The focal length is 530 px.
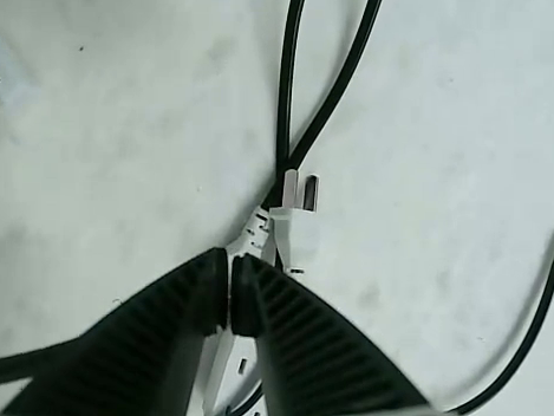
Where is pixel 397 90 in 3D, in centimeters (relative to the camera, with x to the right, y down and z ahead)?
(5.1, -5.0, 22.9)

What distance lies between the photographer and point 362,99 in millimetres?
228

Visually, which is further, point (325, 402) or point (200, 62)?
point (200, 62)

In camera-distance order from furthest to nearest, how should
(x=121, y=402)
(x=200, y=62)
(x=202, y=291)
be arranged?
(x=200, y=62), (x=202, y=291), (x=121, y=402)

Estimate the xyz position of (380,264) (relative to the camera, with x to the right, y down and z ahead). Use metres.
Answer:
(0.047, 0.025, 0.246)

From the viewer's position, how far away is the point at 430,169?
24.0cm

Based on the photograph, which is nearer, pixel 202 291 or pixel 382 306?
pixel 202 291

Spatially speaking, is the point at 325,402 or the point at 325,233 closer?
the point at 325,402

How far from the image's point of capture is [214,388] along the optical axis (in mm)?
228

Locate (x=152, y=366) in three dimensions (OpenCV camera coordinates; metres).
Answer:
(-0.022, 0.028, 0.093)

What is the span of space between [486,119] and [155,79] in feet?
0.465

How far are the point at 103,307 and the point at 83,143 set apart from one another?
72 mm

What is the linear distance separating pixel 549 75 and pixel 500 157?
4.0cm

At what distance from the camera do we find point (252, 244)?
22.8 cm

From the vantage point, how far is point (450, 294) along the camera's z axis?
0.255m

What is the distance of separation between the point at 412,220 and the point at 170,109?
4.61 inches

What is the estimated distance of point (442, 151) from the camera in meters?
0.239

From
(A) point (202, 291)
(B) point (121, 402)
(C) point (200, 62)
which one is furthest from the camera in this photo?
(C) point (200, 62)

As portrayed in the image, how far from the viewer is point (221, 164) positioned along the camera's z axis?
22.6 cm

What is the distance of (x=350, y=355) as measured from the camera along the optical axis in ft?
0.320

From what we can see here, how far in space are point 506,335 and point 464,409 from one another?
40 mm

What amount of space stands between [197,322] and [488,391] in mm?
200

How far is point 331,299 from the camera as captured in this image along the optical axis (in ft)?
0.808
